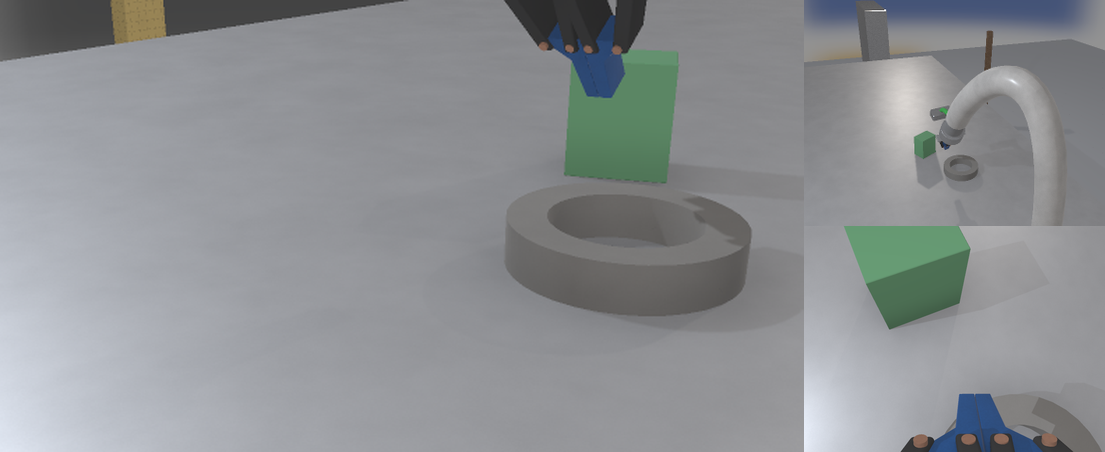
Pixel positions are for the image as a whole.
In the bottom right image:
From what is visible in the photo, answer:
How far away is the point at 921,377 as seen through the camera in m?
0.196

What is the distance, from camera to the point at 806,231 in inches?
9.03

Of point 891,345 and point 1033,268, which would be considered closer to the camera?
point 891,345

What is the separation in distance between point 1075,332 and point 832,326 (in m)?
0.204

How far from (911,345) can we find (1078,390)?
138 mm

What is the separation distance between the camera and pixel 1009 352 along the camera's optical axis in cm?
20.8

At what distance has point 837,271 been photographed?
0.219 meters

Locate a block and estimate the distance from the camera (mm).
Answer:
[910, 265], 142 mm

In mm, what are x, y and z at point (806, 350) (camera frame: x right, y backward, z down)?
(-116, -197, 9)

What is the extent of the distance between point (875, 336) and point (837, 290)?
0.054 metres

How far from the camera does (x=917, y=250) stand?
0.476 ft

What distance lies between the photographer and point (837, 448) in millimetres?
177

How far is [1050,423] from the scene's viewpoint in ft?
0.556

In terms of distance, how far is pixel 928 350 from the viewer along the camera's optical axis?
204mm

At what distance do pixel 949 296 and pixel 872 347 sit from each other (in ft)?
0.240

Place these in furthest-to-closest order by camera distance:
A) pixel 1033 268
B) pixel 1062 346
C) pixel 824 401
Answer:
1. pixel 1033 268
2. pixel 1062 346
3. pixel 824 401

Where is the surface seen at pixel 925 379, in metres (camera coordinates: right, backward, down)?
(-0.023, -0.196, 0.032)

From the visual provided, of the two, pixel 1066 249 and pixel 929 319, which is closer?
pixel 929 319
